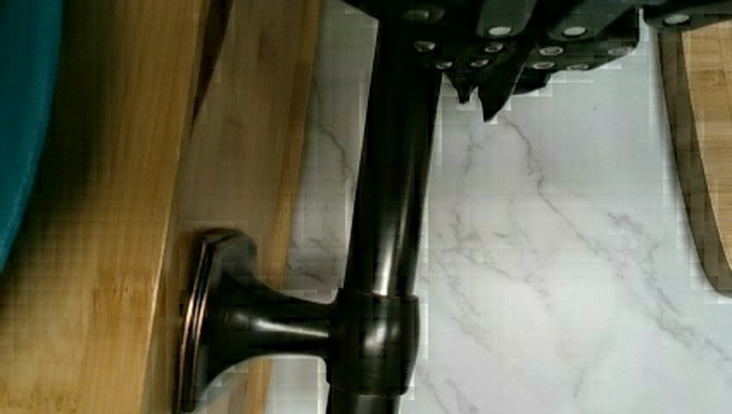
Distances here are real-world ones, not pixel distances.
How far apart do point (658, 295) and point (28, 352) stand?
9.17 inches

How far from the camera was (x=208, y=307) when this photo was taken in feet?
0.430

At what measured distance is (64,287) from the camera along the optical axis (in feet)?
0.375

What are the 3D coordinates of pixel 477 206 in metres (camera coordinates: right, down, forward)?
(0.047, 0.002, 0.242)

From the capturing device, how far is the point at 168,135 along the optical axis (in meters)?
0.116

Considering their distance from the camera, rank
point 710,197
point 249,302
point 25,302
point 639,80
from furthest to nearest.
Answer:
point 639,80
point 710,197
point 249,302
point 25,302

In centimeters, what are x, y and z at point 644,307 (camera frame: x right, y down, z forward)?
(11.9, 4.7, 23.5)

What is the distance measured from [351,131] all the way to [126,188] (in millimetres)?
137

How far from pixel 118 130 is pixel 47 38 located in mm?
28

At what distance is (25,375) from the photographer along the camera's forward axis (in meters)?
0.113

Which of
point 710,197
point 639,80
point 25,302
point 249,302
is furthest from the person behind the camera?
point 639,80

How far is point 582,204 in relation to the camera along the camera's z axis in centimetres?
23.9

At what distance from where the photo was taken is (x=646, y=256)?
23.6 cm

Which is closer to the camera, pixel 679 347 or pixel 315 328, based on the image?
pixel 315 328

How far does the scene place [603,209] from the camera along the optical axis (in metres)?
0.239

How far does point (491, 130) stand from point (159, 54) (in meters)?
0.163

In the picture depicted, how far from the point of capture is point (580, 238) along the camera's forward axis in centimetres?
23.8

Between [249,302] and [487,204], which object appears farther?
[487,204]

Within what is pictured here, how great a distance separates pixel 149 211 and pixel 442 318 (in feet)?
0.508

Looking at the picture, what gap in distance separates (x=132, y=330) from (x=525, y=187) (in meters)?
0.179

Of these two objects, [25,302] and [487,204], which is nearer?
[25,302]

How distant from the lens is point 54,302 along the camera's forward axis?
114 millimetres

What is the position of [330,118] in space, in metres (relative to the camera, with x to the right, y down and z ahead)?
(-0.020, -0.038, 0.243)
